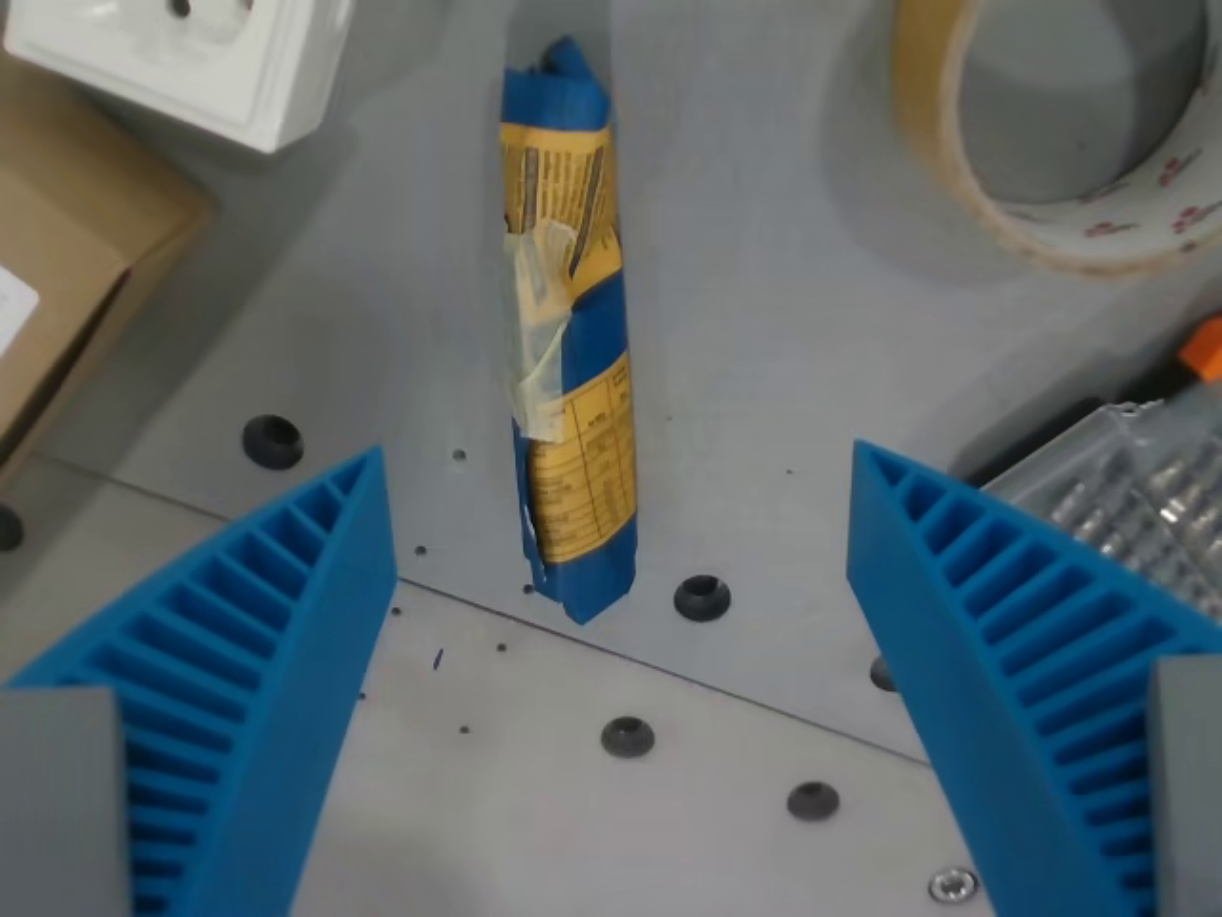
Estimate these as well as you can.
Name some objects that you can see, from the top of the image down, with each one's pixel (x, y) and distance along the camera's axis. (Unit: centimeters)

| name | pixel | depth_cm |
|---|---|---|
| white power socket | [251, 73] | 25.1 |
| tape roll | [1169, 207] | 28.2 |
| cardboard box | [92, 222] | 25.6 |
| blue and yellow package | [569, 377] | 29.9 |
| black rubber grommet | [272, 442] | 34.5 |
| clear plastic case | [1140, 484] | 32.8 |
| black rubber grommet | [12, 530] | 35.7 |
| black rubber grommet | [701, 598] | 36.7 |
| black rubber grommet | [625, 736] | 39.1 |
| black rubber grommet | [812, 801] | 40.3 |
| metal nut | [957, 885] | 42.0 |

